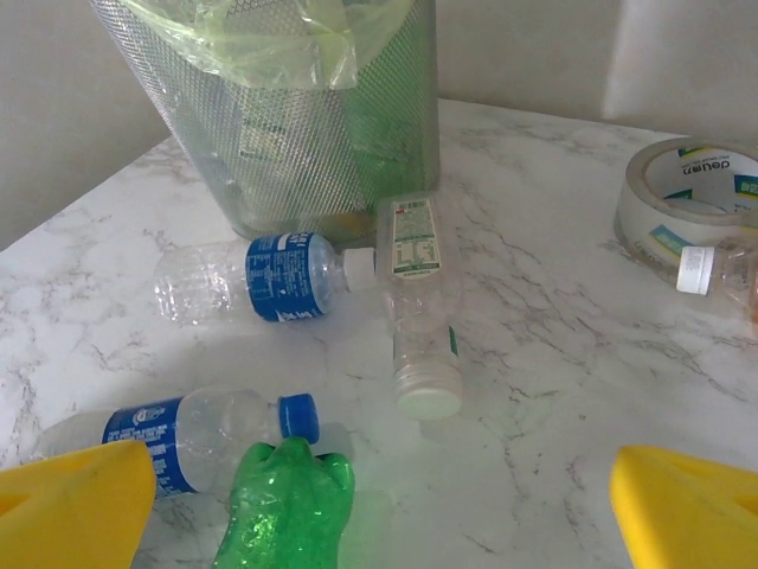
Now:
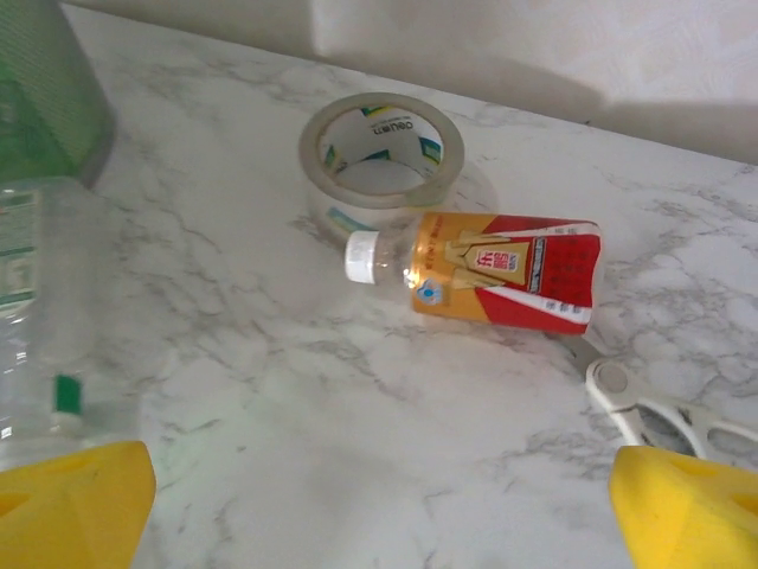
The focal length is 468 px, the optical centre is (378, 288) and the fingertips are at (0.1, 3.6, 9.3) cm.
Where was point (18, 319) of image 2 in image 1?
[430, 280]
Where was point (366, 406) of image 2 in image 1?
[702, 400]
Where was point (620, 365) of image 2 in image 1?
out of view
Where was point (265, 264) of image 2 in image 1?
[583, 275]
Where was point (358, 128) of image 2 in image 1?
[671, 167]
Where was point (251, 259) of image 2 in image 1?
[569, 270]
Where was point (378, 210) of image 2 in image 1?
[714, 226]
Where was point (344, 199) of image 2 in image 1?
[678, 216]
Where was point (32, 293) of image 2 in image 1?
[438, 264]
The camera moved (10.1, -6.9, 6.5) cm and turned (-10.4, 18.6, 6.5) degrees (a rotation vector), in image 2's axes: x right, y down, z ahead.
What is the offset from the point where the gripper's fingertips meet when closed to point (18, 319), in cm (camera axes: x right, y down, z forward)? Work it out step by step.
In image 1: (430, 280)
Lens distortion: small
With the camera's turn undone = (430, 280) rotated by (10.4, -18.6, -6.5) degrees = (269, 195)
Shift in x = 269 - 18 = 251 px
Pixels from centre = 269 - 378 = -109 px
Depth = (focal length × move right - pixels from centre × move ahead) / shift = (468 × 10.1 - (-109) × 6.5) / 251 = (4726.8 - (-708.5)) / 251 = 5435.3 / 251 = 21.7 cm
Right of the camera ≈ -16.9 cm
Down from the camera ≈ 1.5 cm
Offset = (right, down, depth) - fingertips = (-16.9, 1.5, 21.7) - (0.1, 3.6, 9.3) = (-17.0, -2.1, 12.4) cm
Between the fingers? no
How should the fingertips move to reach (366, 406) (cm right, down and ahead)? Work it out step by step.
In image 1: (702, 400)
Lens distortion: small
With the camera's turn undone = (702, 400) rotated by (10.4, -18.6, -6.5) degrees = (514, 280)
Shift in x = 514 - 366 = 148 px
Pixels from centre = 514 - 378 = 136 px
Depth = (focal length × move right - pixels from centre × move ahead) / shift = (468 × 10.1 - 136 × 6.5) / 148 = (4726.8 - 884) / 148 = 3842.8 / 148 = 26.0 cm
Right of the camera = (x - centre x) × depth / focal length = (366 - 378) × 26.0 / 468 = -0.7 cm
Down from the camera = (y - centre y) × depth / focal length = (406 - 288) × 26.0 / 468 = 6.6 cm
Offset = (right, down, depth) - fingertips = (-0.7, 6.6, 26.0) - (0.1, 3.6, 9.3) = (-0.8, 3.0, 16.7) cm
Between the fingers? no
